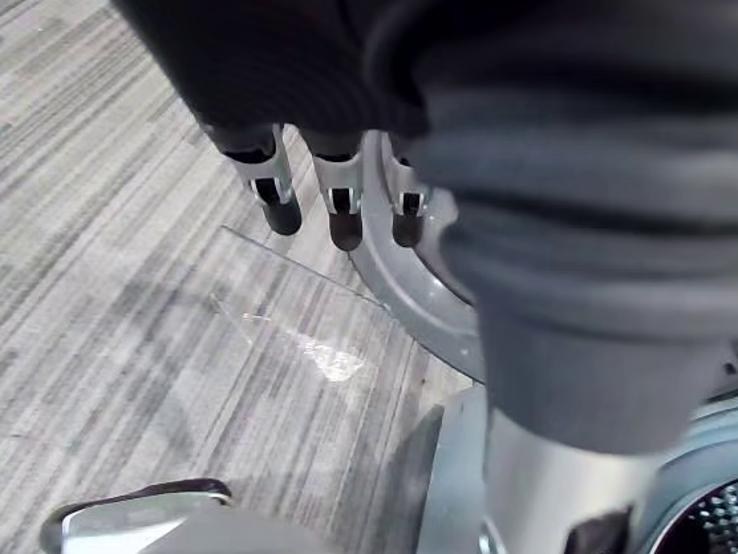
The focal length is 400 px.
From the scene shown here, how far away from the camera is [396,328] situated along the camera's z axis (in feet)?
2.322

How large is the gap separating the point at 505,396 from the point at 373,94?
0.053m

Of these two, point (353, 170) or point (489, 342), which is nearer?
point (489, 342)

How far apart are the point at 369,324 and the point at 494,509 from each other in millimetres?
613

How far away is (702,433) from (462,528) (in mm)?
317

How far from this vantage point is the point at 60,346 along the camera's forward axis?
1.663ft

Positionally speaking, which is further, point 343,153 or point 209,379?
point 209,379

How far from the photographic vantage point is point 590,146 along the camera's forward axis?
1.80 inches

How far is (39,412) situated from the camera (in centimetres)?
46.7

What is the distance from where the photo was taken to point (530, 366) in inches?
2.39

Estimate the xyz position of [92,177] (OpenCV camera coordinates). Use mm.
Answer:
(-407, -145, 627)

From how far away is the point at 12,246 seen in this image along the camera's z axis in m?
0.542

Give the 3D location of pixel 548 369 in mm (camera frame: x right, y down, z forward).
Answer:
(27, 14, 59)

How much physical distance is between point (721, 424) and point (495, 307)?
15.57 inches

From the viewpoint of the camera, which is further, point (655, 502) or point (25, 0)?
point (25, 0)

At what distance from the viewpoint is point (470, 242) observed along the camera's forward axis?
0.060 m

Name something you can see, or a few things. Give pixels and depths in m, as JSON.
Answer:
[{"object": "dark ribbed cover", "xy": [286, 40], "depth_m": 0.063}]

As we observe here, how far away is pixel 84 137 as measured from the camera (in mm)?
653
